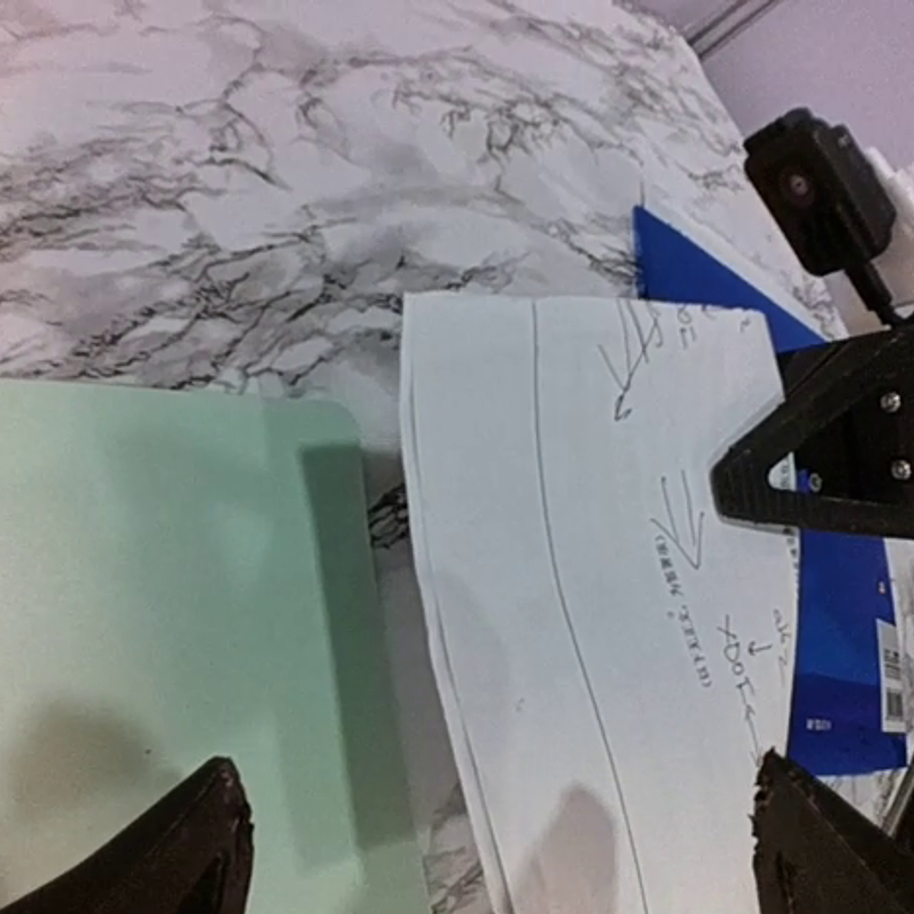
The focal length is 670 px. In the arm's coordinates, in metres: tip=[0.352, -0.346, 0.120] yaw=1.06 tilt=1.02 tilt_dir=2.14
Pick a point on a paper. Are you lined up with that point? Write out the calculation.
Paper: pixel (605, 590)
Spot straight below the gripper: (282, 765)
Gap right in the image: about 0.043 m
Gap up in the image: about 0.044 m
Image right, in the arm's axes = (cos(yaw), sin(yaw)) = (cos(1.06), sin(1.06)) = (0.489, 0.872)
Image up, in the arm's axes = (-sin(yaw), cos(yaw)) = (-0.872, 0.489)
Move = gap right * image right + gap up * image up = 0.043 * (0.489, 0.872) + 0.044 * (-0.872, 0.489) = (-0.017, 0.059) m
Target = tip + move = (0.352, -0.346) + (-0.017, 0.059) = (0.335, -0.287) m
Distance to move = sqrt((-0.017)^2 + 0.059^2) = 0.061 m
Lined up (within 0.02 m)? 0.061 >= 0.02, so no
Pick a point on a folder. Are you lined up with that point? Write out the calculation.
Folder: pixel (842, 644)
Spot straight below the gripper: (282, 765)
Gap right in the image: about 0.291 m
Gap up in the image: about 0.051 m
Image right, in the arm's axes = (cos(yaw), sin(yaw)) = (cos(1.06), sin(1.06)) = (0.489, 0.872)
Image up, in the arm's axes = (-sin(yaw), cos(yaw)) = (-0.872, 0.489)
Move = gap right * image right + gap up * image up = 0.291 * (0.489, 0.872) + 0.051 * (-0.872, 0.489) = (0.098, 0.279) m
Target = tip + move = (0.352, -0.346) + (0.098, 0.279) = (0.450, -0.067) m
Distance to move = sqrt(0.098^2 + 0.279^2) = 0.296 m
Lined up (within 0.02 m)? 0.296 >= 0.02, so no
